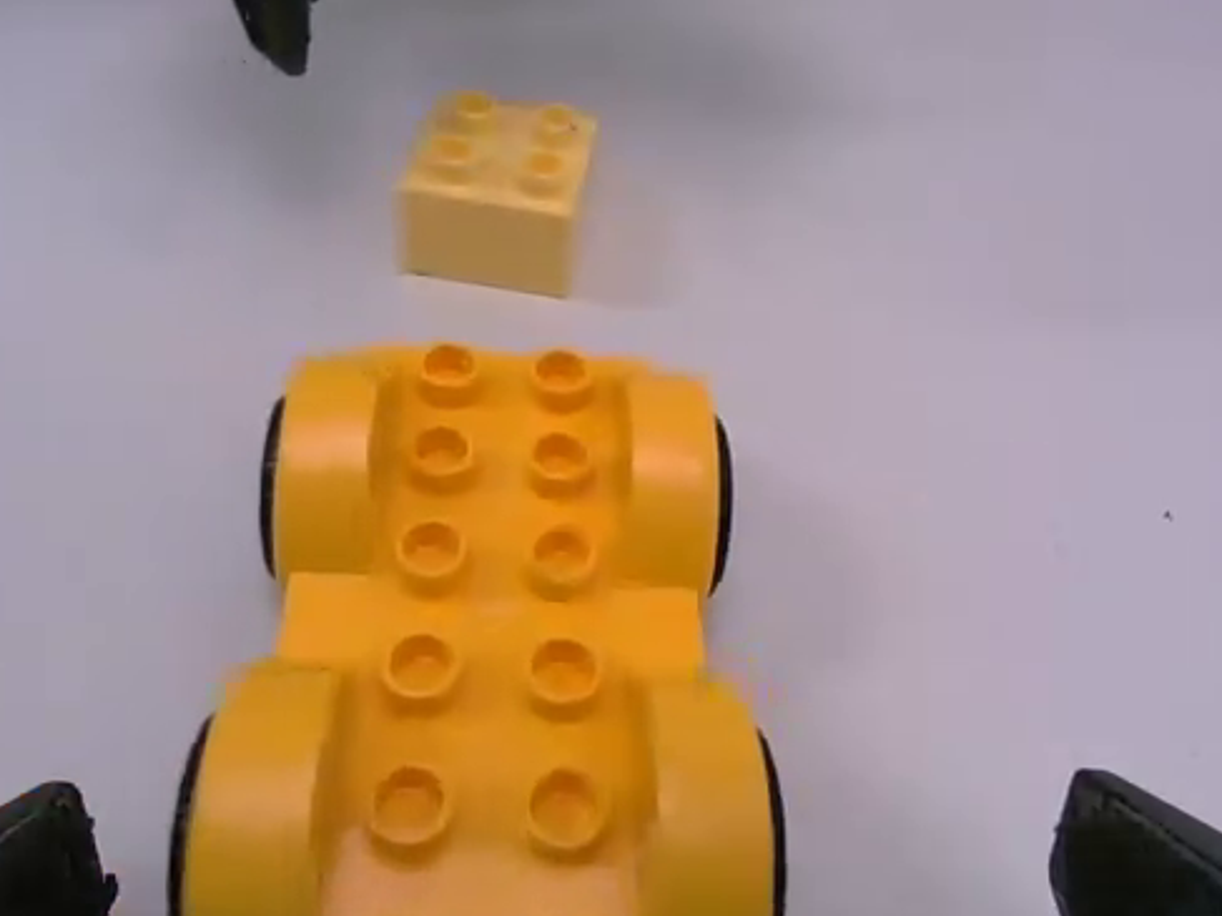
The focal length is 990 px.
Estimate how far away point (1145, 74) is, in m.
0.271
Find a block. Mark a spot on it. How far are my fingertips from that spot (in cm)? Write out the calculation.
Where the fingertips would meet: pixel (577, 834), depth ≈ 9.5 cm
Block: pixel (493, 186), depth ≈ 17.8 cm
Ahead = object depth - fingertip depth = 17.8 - 9.5 = 8.3 cm
Right of the fingertips ≈ -1.5 cm
Down from the fingertips ≈ -8.7 cm
Straight-line distance = √(ahead² + right² + down²) = √(8.3² + (-1.5)² + (-8.7)²) = 12.1 cm
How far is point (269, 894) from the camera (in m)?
0.088
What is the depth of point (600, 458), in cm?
13.7
